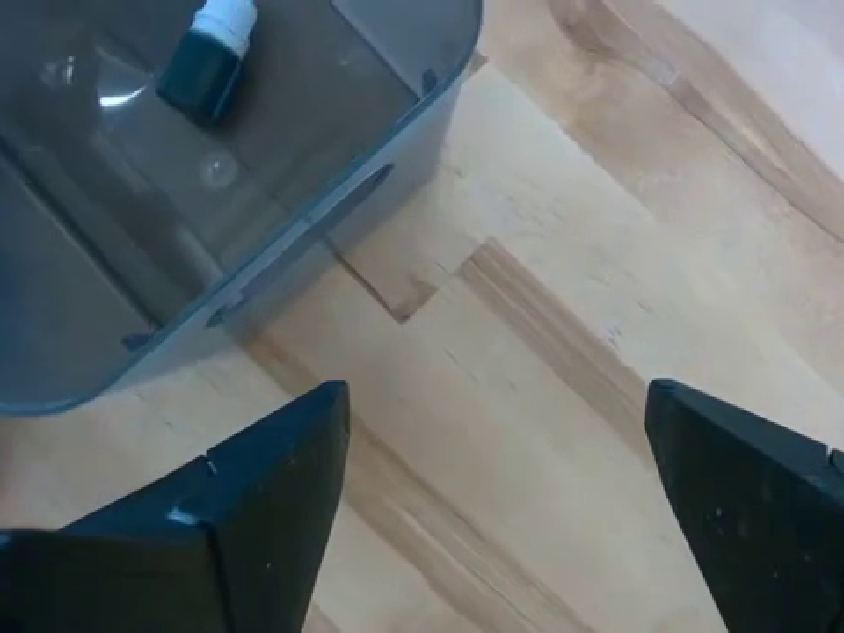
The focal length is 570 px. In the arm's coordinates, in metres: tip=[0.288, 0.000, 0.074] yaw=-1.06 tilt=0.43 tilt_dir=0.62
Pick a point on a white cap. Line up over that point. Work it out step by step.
White cap: at (227, 32)
Spot straight below the gripper: (502, 388)
Gap right in the image ≈ -0.088 m
Gap up in the image ≈ 0.115 m
Image right, in the arm's axes = (cos(yaw), sin(yaw)) = (cos(-1.06), sin(-1.06)) = (0.489, -0.872)
Image up, in the arm's axes = (-sin(yaw), cos(yaw)) = (0.872, 0.489)
Move = gap right · image right + gap up · image up = -0.088 · (0.489, -0.872) + 0.115 · (0.872, 0.489) = (0.057, 0.133) m
Target = tip + move = (0.288, 0.000) + (0.057, 0.133) = (0.345, 0.133) m
Distance to move = √(0.057² + 0.133²) = 0.145 m
Lined up to begin with (within 0.02 m)? 0.145 ≥ 0.02, so no
